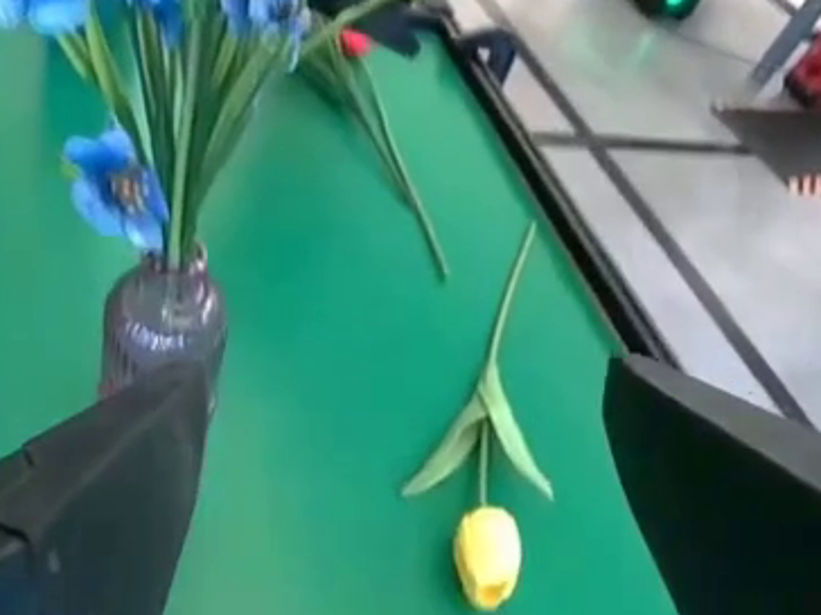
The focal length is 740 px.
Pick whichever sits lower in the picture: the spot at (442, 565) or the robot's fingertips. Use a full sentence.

The spot at (442, 565) is lower in the picture.

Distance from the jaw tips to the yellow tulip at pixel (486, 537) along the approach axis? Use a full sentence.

For the fingertips to be even with the yellow tulip at pixel (486, 537), the arm must advance 20.9 cm.

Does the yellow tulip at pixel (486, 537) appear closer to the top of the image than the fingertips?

No.

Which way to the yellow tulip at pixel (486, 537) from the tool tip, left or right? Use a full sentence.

Horizontally, the yellow tulip at pixel (486, 537) is offset from the gripper to the right.

